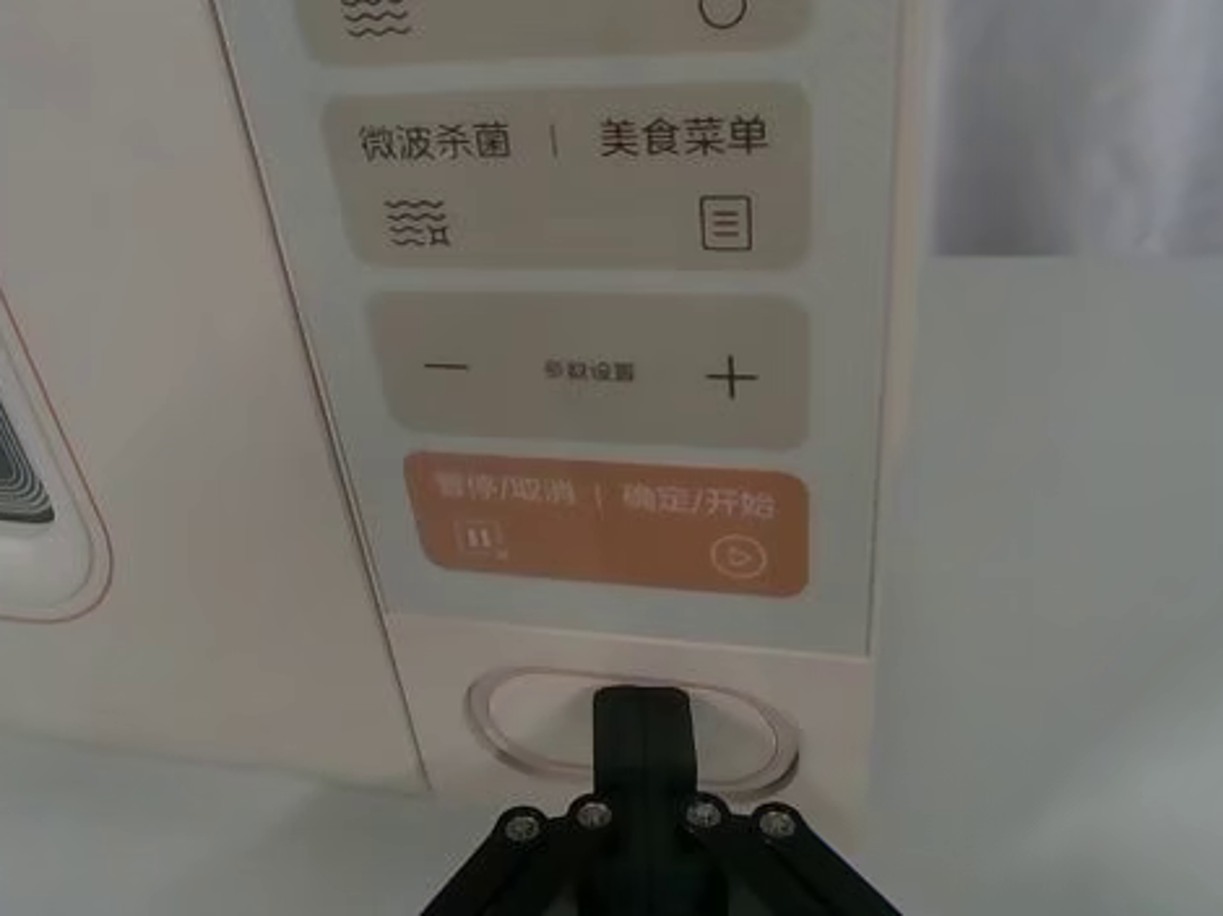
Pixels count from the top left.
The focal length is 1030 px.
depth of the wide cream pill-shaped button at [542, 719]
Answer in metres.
0.177 m.
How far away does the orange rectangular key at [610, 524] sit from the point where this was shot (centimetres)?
14.9 cm.
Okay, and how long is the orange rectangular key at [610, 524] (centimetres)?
5.9 cm.
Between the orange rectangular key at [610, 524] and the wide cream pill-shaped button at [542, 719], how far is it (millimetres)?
48 mm.
